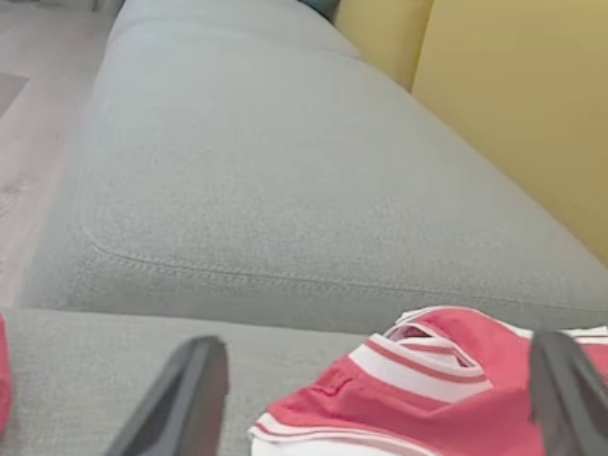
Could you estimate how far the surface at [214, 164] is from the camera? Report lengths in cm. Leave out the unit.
74.6

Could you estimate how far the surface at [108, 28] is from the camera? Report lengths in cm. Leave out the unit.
328.5

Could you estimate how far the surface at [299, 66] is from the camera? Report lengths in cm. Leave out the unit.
130.7

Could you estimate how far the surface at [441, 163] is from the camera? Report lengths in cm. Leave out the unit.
92.4

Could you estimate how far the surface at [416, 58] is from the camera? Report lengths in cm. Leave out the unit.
172.7

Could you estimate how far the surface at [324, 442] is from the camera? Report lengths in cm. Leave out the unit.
30.9

